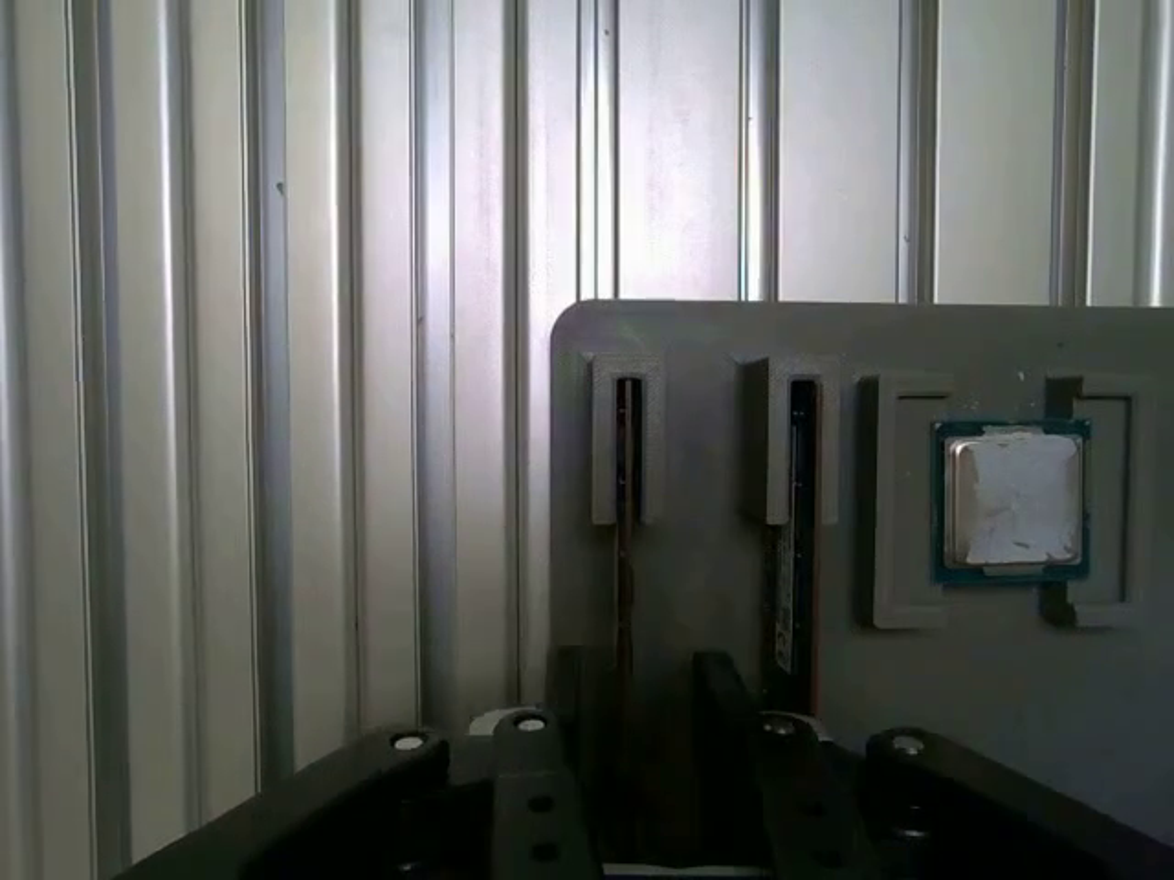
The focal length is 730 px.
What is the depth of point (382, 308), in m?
0.17
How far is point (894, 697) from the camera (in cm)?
17.3
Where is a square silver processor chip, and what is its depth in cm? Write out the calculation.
Location: (1013, 477)
Opposite edges: (1013, 426), (1013, 567)
Span in the image = 567 - 426 = 141 px
Physical span ≈ 3.2 cm
Depth = focal length × physical span / span in the image = 730 × 3.2 / 141 = 16.6 cm
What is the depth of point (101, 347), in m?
0.17
